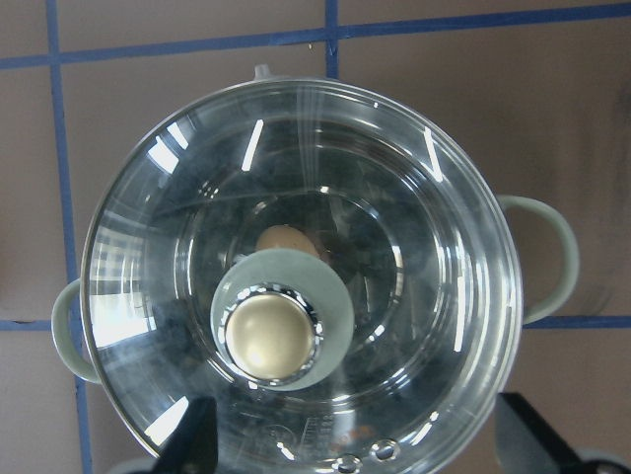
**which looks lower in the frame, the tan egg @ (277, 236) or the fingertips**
In the frame, the fingertips appear lower than the tan egg @ (277, 236).

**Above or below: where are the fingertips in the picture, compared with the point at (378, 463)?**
In the picture, the fingertips are above the point at (378, 463).

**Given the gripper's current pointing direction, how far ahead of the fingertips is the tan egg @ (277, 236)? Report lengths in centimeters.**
15.2 cm.

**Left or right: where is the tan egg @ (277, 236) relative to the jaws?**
The tan egg @ (277, 236)? left.

